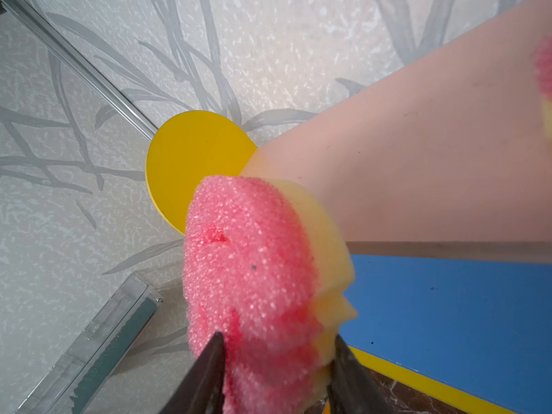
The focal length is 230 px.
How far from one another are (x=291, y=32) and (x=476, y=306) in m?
0.407

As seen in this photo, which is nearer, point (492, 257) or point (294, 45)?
point (492, 257)

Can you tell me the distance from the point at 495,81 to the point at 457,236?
4.24 inches

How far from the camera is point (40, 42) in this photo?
528 mm

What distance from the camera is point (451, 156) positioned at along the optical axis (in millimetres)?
130

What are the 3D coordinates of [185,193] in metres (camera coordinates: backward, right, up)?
(-0.351, -0.137, 0.018)

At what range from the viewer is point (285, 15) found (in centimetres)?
29.7

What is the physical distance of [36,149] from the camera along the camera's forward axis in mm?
509

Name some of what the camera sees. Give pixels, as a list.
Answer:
- round pink sponge (254, 268)

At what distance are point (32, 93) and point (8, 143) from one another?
11.6 cm

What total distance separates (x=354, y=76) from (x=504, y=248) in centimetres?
28.4

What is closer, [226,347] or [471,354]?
[226,347]

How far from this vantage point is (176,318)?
0.656 meters

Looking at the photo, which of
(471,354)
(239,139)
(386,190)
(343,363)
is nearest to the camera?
(343,363)

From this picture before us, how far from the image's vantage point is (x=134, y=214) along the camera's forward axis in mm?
615

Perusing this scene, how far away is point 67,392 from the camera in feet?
1.622

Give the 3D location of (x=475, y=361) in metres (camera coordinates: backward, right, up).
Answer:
(-0.268, 0.228, -0.165)

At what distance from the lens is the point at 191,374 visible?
7.0cm
